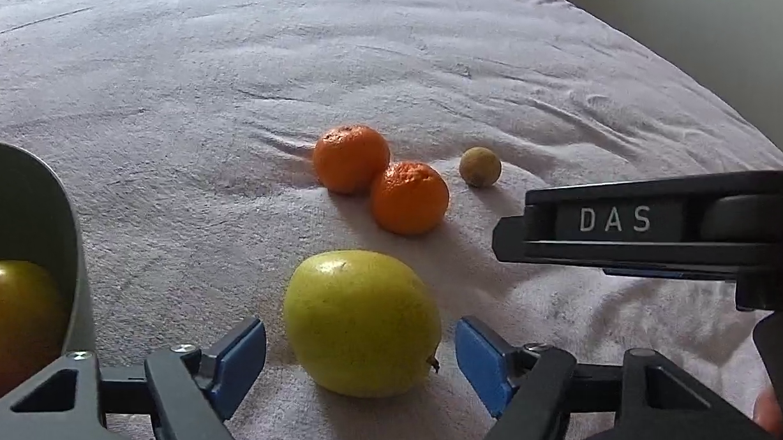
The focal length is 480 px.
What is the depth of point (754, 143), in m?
0.513
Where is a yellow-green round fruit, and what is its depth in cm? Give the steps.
Position in the image: (358, 315)
Edges: (284, 323), (440, 323)
Apparent size = 440 − 284 = 156 px
Physical size ≈ 6.5 cm
Distance from the camera = focal length × physical size / apparent size = 480 × 6.5 / 156 = 20.0 cm
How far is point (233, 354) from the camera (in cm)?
11.5
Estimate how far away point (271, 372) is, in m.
0.206
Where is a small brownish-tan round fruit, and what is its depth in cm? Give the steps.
Position in the image: (479, 166)
Edges: (460, 161), (499, 174)
Apparent size = √((499 − 460)² + (174 − 161)²) = 41 px
Physical size ≈ 2.8 cm
Distance from the camera = focal length × physical size / apparent size = 480 × 2.8 / 41 = 32.8 cm
